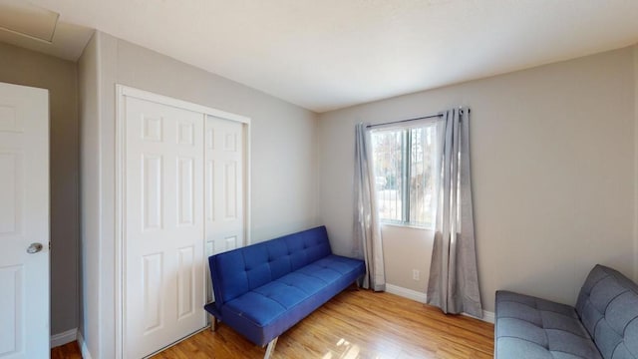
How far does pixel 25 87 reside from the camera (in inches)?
66.2

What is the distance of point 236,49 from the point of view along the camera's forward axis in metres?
1.90

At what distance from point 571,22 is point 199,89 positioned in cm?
277

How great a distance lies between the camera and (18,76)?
1874 mm

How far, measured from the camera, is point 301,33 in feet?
5.52

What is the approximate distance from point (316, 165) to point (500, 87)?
231 centimetres

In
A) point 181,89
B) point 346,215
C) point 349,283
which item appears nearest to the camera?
point 181,89

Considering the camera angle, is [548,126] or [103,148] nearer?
[103,148]

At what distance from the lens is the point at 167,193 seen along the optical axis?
202cm

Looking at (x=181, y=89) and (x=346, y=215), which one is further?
(x=346, y=215)

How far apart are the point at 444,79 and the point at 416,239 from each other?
1750mm

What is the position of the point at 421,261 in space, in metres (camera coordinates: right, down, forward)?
(1.17, 0.94, 2.79)

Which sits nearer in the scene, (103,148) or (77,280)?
(103,148)

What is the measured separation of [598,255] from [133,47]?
395 centimetres

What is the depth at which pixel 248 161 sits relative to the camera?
2643mm

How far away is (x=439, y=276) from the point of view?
2623mm

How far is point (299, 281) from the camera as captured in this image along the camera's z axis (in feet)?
7.92

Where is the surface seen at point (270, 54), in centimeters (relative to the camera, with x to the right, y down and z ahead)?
(-39, -102, 197)

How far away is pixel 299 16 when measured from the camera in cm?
151

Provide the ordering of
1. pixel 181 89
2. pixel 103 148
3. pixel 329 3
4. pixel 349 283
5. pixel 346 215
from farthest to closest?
pixel 346 215, pixel 349 283, pixel 181 89, pixel 103 148, pixel 329 3

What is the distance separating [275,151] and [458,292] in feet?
8.29

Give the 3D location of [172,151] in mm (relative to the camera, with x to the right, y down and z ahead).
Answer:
(-1224, -238, 2039)

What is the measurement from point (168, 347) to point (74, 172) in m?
1.70
